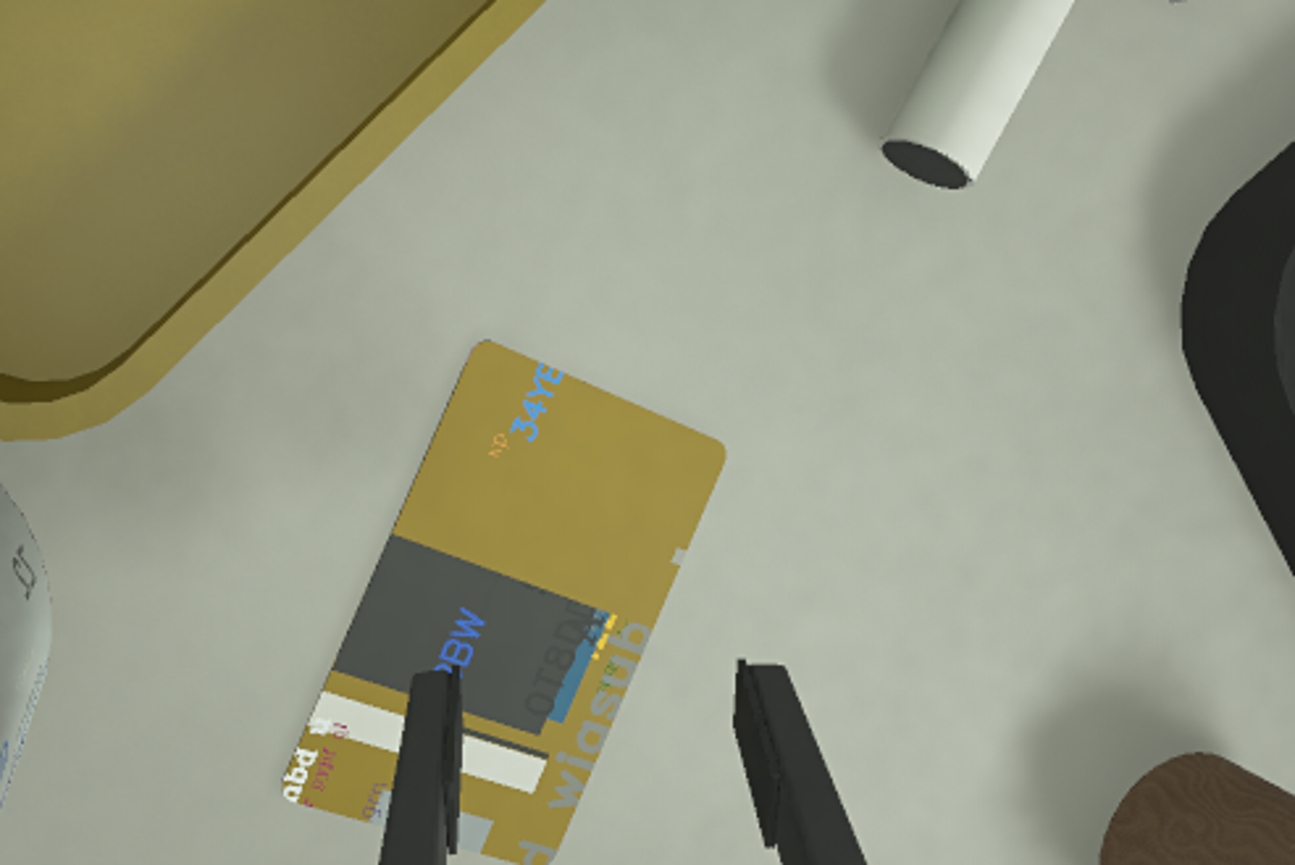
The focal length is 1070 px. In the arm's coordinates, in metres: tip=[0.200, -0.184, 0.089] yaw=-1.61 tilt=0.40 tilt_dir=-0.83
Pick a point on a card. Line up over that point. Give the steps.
Card: at (516, 595)
Spot straight below the gripper: (522, 602)
Offset right in the image: about -0.001 m
Offset up in the image: about 0.002 m
Image right, in the arm's axes = (cos(yaw), sin(yaw)) = (cos(-1.61), sin(-1.61)) = (-0.039, -0.999)
Image up, in the arm's axes = (-sin(yaw), cos(yaw)) = (0.999, -0.039)
Move = offset right * image right + offset up * image up = -0.001 * (-0.039, -0.999) + 0.002 * (0.999, -0.039) = (0.002, 0.001) m
Goal = tip + move = (0.200, -0.184) + (0.002, 0.001) = (0.202, -0.183) m
Length of the move = sqrt(0.002^2 + 0.001^2) = 0.002 m
Lined up to begin with (within 0.02 m)? 0.002 < 0.02, so yes
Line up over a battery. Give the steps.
Battery: at (1009, 11)
Spot straight below the gripper: (522, 602)
Offset right in the image: about 0.089 m
Offset up in the image: about 0.103 m
Image right, in the arm's axes = (cos(yaw), sin(yaw)) = (cos(-1.61), sin(-1.61)) = (-0.039, -0.999)
Image up, in the arm's axes = (-sin(yaw), cos(yaw)) = (0.999, -0.039)
Move = offset right * image right + offset up * image up = 0.089 * (-0.039, -0.999) + 0.103 * (0.999, -0.039) = (0.099, -0.093) m
Goal = tip + move = (0.200, -0.184) + (0.099, -0.093) = (0.299, -0.277) m
Length of the move = sqrt(0.099^2 + (-0.093)^2) = 0.136 m
Lined up to begin with (within 0.02 m)? 0.136 >= 0.02, so no
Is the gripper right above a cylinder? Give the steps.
Cylinder: at (1222, 861)
Spot straight below the gripper: (522, 602)
Offset right in the image: about 0.138 m
Offset up in the image: about -0.064 m
Image right, in the arm's axes = (cos(yaw), sin(yaw)) = (cos(-1.61), sin(-1.61)) = (-0.039, -0.999)
Image up, in the arm's axes = (-sin(yaw), cos(yaw)) = (0.999, -0.039)
Move = offset right * image right + offset up * image up = 0.138 * (-0.039, -0.999) + (-0.064) * (0.999, -0.039) = (-0.069, -0.135) m
Goal = tip + move = (0.200, -0.184) + (-0.069, -0.135) = (0.131, -0.319) m
Length of the move = sqrt((-0.069)^2 + (-0.135)^2) = 0.152 m
Lined up (within 0.02 m)? 0.152 >= 0.02, so no
